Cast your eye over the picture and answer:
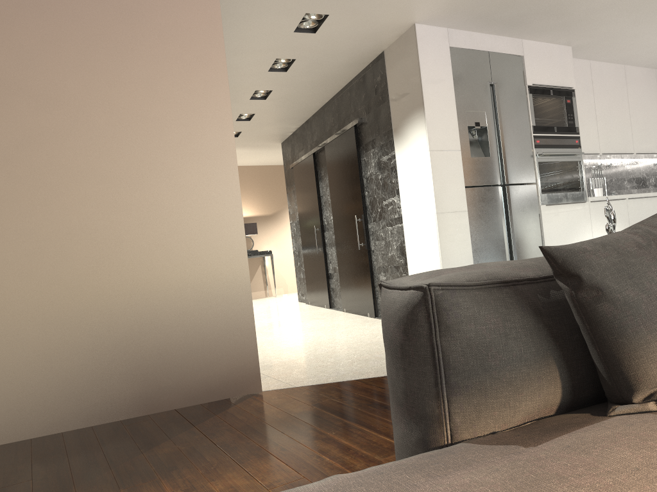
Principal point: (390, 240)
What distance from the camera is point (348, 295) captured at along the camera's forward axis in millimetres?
6533

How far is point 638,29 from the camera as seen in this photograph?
17.4 feet

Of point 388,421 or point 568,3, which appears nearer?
point 388,421

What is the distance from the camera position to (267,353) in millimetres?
4450

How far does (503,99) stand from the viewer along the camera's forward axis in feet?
16.5

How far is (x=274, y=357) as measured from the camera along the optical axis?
14.0 feet

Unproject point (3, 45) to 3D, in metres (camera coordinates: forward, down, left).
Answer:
(2.80, -0.97, 1.92)

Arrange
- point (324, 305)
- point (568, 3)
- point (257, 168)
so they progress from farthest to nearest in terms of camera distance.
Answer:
point (257, 168), point (324, 305), point (568, 3)

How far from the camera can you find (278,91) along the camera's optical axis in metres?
6.01

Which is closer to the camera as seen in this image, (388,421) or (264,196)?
(388,421)

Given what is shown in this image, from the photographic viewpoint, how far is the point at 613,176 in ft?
22.2

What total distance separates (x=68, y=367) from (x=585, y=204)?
179 inches

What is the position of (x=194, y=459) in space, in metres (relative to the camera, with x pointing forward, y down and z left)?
(2.22, 0.86, 0.77)

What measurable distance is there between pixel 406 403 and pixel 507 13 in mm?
4124

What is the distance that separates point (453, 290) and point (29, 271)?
256 cm

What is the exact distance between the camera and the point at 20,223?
2790 mm

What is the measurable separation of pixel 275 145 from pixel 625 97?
514 cm

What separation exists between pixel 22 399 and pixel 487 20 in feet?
13.5

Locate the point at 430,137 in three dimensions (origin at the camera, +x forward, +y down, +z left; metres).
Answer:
(4.55, -0.83, -0.33)

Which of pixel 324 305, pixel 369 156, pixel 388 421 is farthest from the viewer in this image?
pixel 324 305

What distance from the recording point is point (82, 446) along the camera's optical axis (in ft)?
8.37

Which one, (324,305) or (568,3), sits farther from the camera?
(324,305)

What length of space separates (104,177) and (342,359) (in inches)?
73.9
